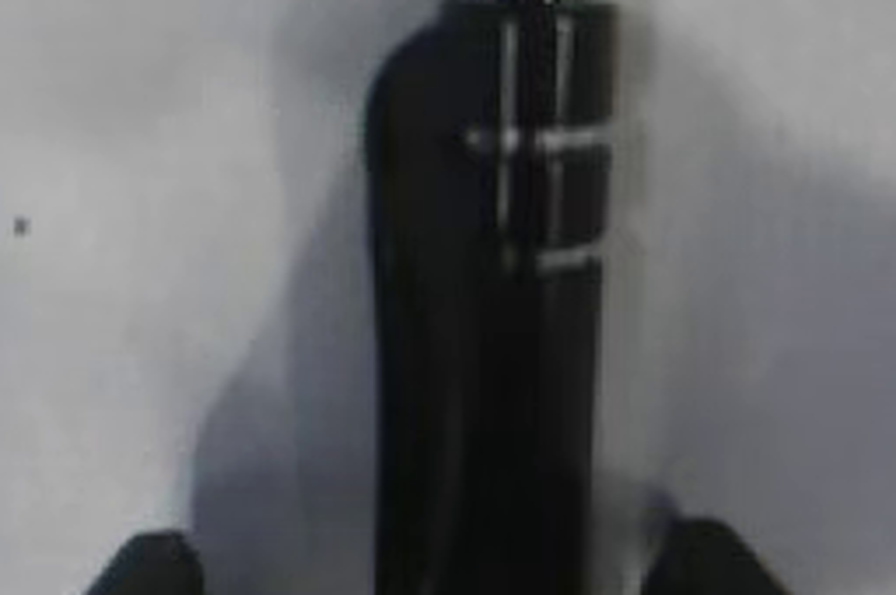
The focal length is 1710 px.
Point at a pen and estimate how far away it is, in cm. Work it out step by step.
Pixel: (488, 110)
Opposite edges: (380, 480), (590, 490)
Size in the image = sqrt((590 - 380)^2 + (490 - 480)^2) = 210 px
Real size ≈ 1.4 cm
Depth = focal length * real size / size in the image = 1710 * 1.4 / 210 = 11.4 cm
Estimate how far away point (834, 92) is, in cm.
11.1
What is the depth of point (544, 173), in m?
0.108
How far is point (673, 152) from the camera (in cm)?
11.4
